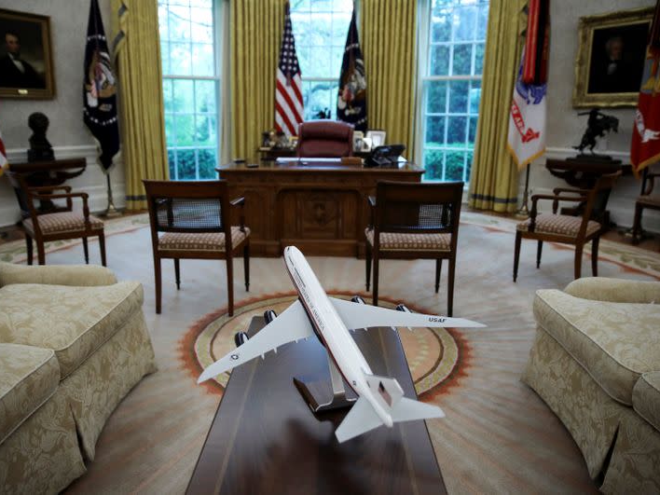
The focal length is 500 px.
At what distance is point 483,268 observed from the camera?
4225 mm

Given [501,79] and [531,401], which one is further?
[501,79]

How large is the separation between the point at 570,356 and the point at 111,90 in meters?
5.91

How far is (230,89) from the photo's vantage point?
718cm

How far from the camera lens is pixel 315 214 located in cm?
441

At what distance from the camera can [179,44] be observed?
6.94 meters

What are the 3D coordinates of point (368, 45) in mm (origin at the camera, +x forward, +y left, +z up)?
(6935, -531, 2787)

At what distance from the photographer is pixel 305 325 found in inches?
64.9

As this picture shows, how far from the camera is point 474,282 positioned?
12.7ft

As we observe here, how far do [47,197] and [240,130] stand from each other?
3.75m

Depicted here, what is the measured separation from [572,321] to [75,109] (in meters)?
6.09

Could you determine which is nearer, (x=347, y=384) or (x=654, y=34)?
(x=347, y=384)

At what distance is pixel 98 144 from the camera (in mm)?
6125

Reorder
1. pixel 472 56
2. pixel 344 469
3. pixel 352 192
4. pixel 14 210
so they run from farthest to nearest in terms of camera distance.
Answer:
pixel 472 56
pixel 14 210
pixel 352 192
pixel 344 469

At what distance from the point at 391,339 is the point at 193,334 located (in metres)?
1.39

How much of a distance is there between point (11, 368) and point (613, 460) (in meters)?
1.96

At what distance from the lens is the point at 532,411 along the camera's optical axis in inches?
87.2

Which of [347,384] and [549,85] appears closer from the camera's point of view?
[347,384]

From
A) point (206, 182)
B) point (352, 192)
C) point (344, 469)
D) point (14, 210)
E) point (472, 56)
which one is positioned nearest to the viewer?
point (344, 469)

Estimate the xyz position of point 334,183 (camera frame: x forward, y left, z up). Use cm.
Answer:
(427, -3, 55)

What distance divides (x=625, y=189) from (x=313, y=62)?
14.6 feet

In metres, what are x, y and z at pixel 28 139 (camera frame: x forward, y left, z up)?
(5.61, 3.41, 1.22)

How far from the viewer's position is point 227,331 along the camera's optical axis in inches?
117
